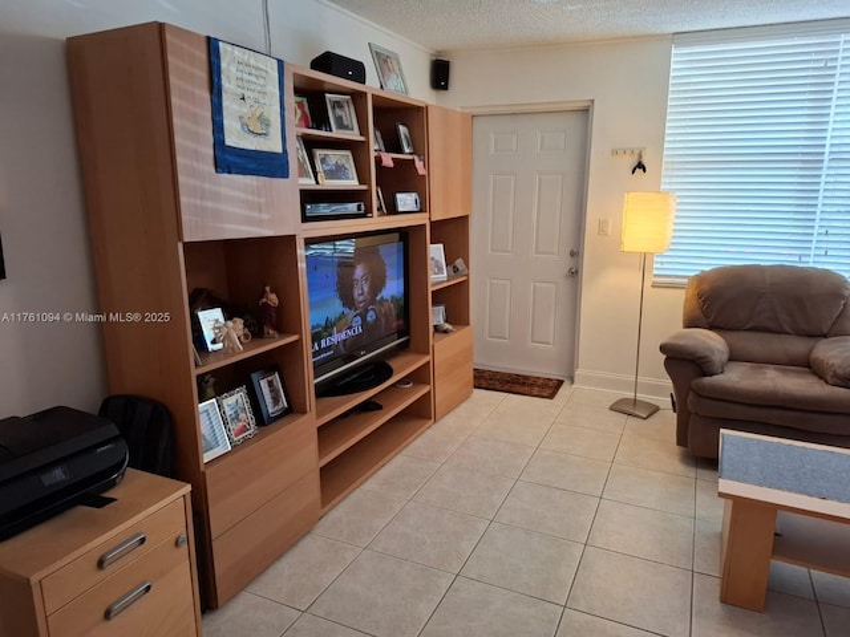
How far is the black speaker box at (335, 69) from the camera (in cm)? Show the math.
Edge pixels: (310, 61), (366, 77)
Actual span ~ 26.0 cm
Apparent span = sqrt((366 - 310)**2 + (77 - 61)**2) = 58 px
Focal length ~ 590 px
Distance = focal length * actual span / apparent span = 590 * 26.0 / 58 = 264.5 cm
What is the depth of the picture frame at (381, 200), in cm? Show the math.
Edge pixels: (376, 185), (383, 215)
Actual span ~ 15.8 cm
Apparent span = sqrt((383 - 376)**2 + (215 - 185)**2) = 31 px
Distance = focal length * actual span / apparent span = 590 * 15.8 / 31 = 300.7 cm
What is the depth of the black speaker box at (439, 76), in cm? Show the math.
Edge pixels: (440, 58), (438, 90)
Actual span ~ 23.4 cm
Apparent span = sqrt((440 - 438)**2 + (90 - 58)**2) = 32 px
Distance = focal length * actual span / apparent span = 590 * 23.4 / 32 = 431.4 cm
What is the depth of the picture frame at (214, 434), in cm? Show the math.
Edge pixels: (201, 402), (218, 457)
Actual span ~ 19.9 cm
Apparent span = sqrt((218 - 201)**2 + (457 - 402)**2) = 58 px
Distance = focal length * actual span / apparent span = 590 * 19.9 / 58 = 202.4 cm
